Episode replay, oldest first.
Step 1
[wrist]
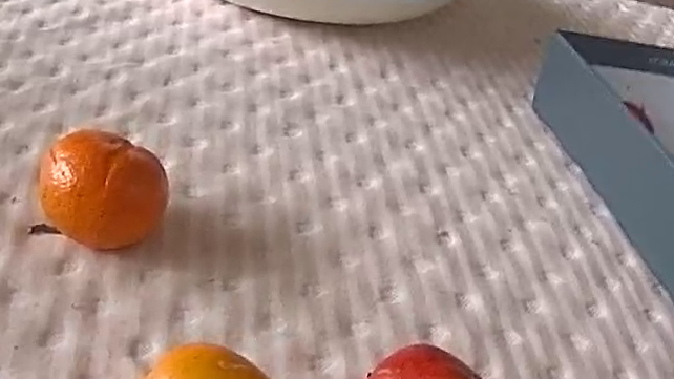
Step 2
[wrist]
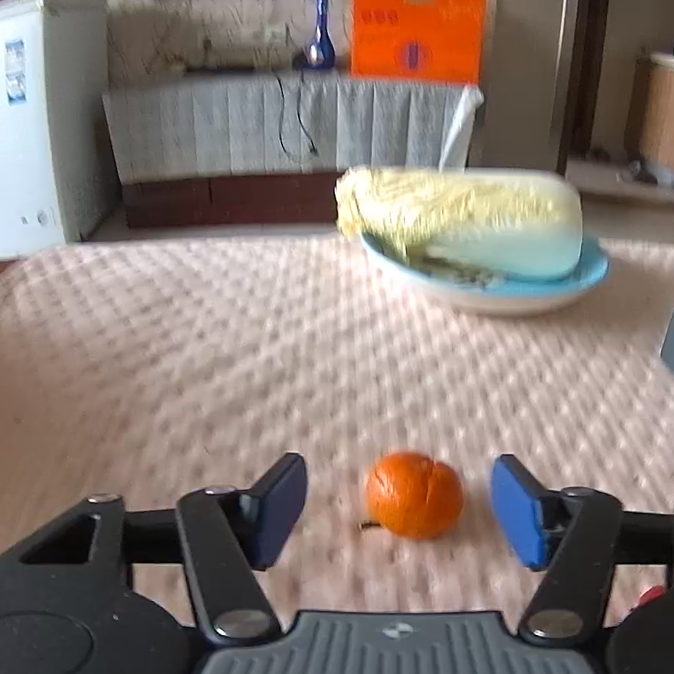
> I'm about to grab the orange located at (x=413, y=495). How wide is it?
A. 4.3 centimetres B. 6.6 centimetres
A.
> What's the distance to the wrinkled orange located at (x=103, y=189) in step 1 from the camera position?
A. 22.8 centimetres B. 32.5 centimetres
A.
